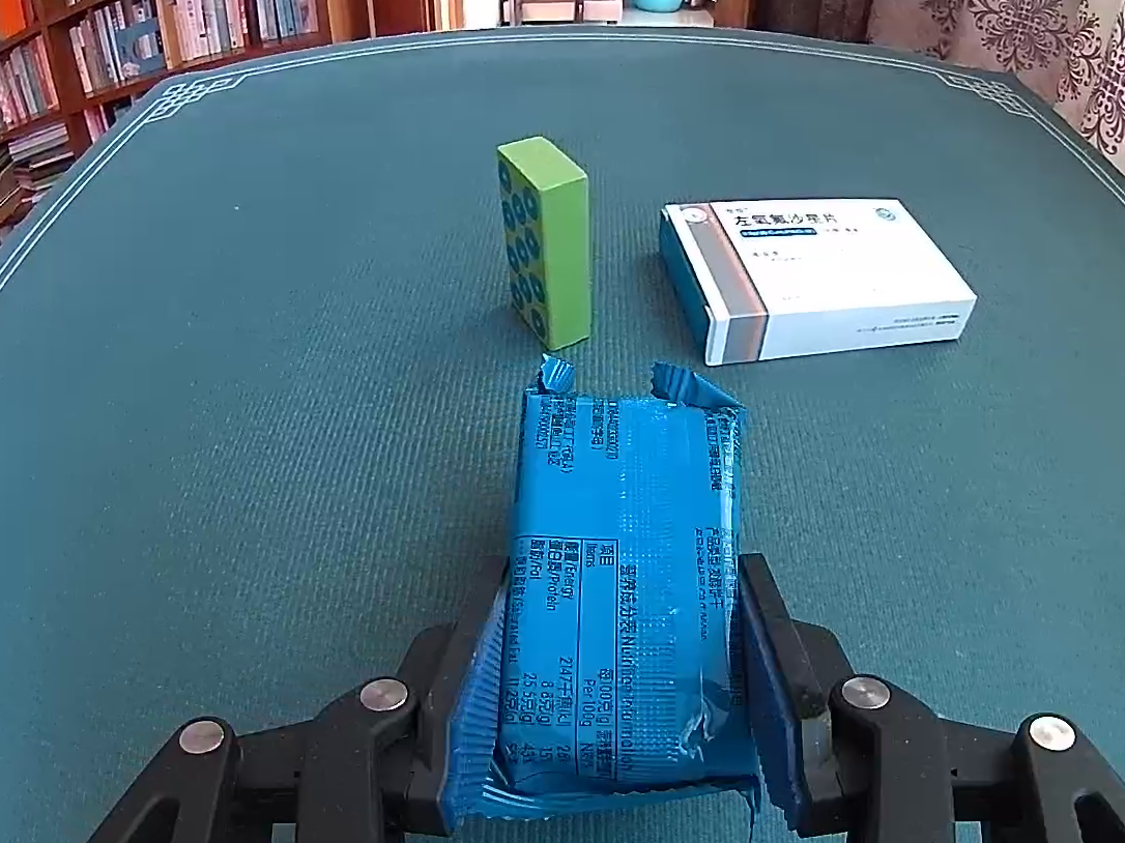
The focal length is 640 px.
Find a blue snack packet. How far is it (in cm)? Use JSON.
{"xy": [623, 652], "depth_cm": 9.8}
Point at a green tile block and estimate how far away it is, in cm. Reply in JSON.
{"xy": [542, 184], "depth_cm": 15.4}
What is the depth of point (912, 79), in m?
0.412
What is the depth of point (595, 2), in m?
2.807
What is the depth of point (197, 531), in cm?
14.7
